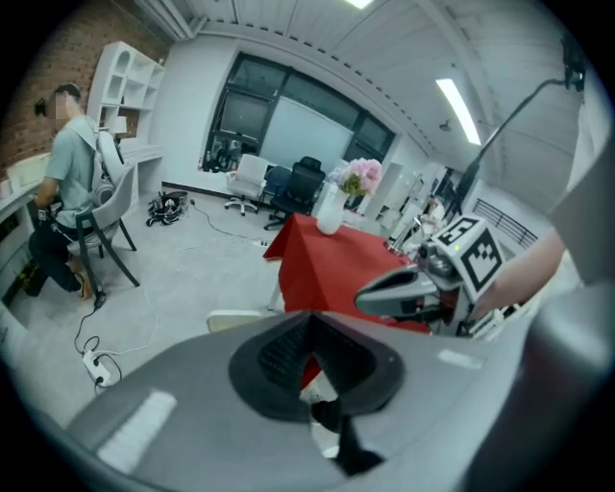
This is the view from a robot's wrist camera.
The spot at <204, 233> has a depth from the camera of 1.43 m.
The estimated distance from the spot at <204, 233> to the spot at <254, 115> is 2.24 m.
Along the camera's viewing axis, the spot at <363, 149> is 2.85 m out.
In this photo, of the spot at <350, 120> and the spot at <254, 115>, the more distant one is the spot at <350, 120>.
